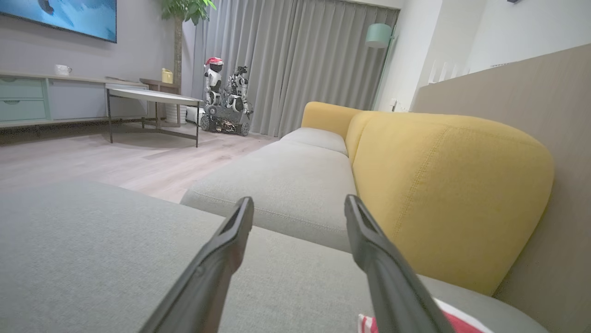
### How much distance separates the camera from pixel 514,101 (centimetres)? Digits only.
66.2

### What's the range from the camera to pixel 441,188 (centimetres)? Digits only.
48.4

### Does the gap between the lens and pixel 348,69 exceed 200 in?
No

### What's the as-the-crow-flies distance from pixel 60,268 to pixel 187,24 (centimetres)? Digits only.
404.0

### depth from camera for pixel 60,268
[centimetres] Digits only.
28.1

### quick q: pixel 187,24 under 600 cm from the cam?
Yes

